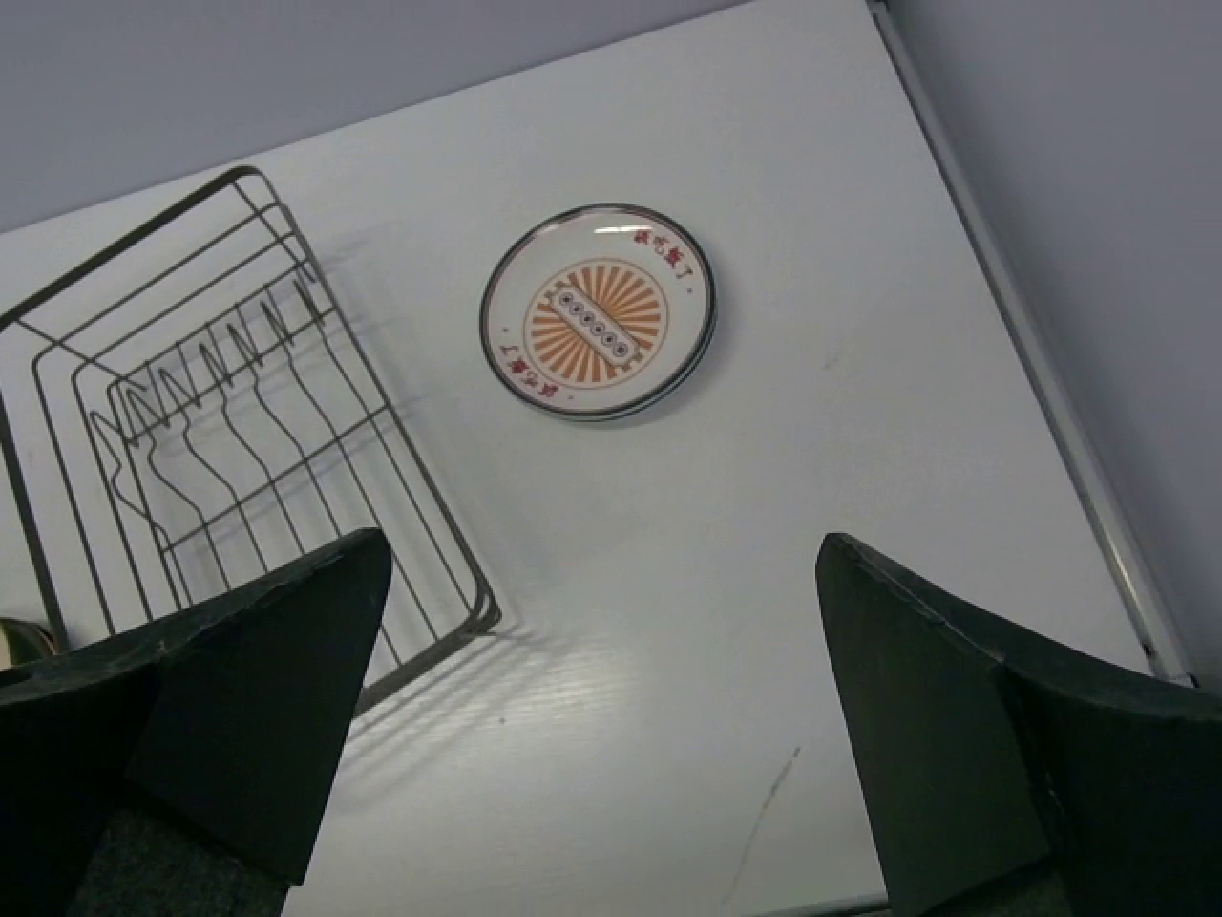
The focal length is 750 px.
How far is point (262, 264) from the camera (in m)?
0.67
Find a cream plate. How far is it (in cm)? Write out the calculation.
Location: (600, 310)
Edges: (482, 312), (715, 312)
Size in pixels = 715 − 482 = 233 px
Real size ≈ 17.9 cm
Distance from the camera = focal length × real size / size in pixels = 750 × 17.9 / 233 = 57.6 cm
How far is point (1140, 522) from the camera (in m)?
0.48
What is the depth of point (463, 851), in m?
0.48
